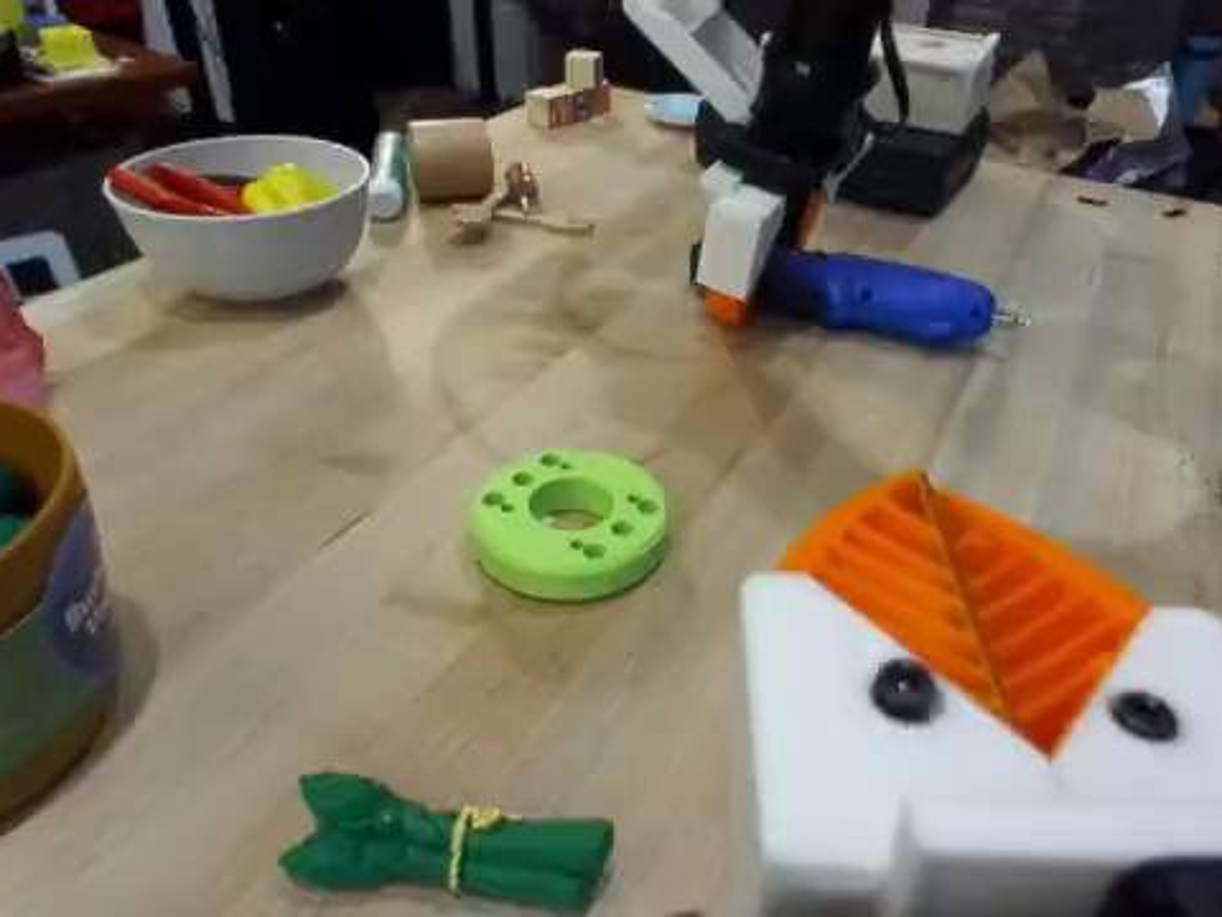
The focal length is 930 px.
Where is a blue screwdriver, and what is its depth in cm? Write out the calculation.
Pixel: (882, 301)
Edge pixels: (869, 332), (884, 259)
Size in pixels = sqrt((884 - 869)^2 + (332 - 259)^2) = 75 px
Physical size: about 4.7 cm
Depth = focal length * physical size / size in pixels = 930 * 4.7 / 75 = 58.3 cm
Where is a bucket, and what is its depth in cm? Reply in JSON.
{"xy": [6, 689], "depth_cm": 27.4}
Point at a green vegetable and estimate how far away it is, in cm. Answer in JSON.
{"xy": [454, 841], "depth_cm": 28.4}
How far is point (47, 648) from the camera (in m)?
0.283
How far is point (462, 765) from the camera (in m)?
0.326
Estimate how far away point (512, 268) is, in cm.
65.5
